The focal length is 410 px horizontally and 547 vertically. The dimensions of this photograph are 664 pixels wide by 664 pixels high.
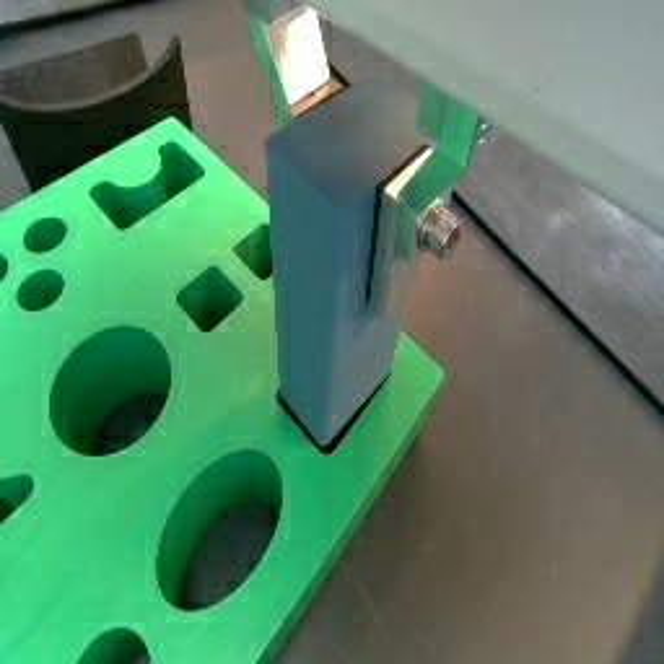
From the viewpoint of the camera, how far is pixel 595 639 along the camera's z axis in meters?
0.202

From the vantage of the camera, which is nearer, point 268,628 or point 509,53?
point 509,53

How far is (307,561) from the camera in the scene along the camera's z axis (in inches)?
6.31

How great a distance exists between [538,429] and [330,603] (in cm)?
15.3

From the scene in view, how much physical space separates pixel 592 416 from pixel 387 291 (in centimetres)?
20.3

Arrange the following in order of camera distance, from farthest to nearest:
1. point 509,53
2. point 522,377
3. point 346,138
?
1. point 522,377
2. point 346,138
3. point 509,53

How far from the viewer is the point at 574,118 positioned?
6.5cm

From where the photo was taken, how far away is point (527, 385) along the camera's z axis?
0.881 feet

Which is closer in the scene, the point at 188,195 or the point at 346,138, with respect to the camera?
the point at 346,138

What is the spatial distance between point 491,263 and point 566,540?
0.528 feet

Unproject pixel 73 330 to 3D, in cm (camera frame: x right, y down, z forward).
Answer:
(-12.3, -0.2, 19.9)

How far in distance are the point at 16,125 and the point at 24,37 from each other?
0.221 meters

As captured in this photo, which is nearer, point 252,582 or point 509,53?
point 509,53

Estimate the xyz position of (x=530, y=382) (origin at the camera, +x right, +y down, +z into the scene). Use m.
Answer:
(0.138, 0.024, 0.270)

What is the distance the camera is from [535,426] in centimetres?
25.5

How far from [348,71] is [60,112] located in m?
0.268

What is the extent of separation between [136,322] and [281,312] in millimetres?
92

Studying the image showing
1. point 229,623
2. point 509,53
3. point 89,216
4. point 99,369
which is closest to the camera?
point 509,53

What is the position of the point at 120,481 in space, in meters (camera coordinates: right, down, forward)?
(-0.085, 0.046, 0.168)

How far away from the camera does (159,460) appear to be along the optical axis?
0.571 ft

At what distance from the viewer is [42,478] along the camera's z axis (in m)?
0.166

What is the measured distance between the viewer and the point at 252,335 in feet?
0.679

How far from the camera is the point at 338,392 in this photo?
16.2 cm
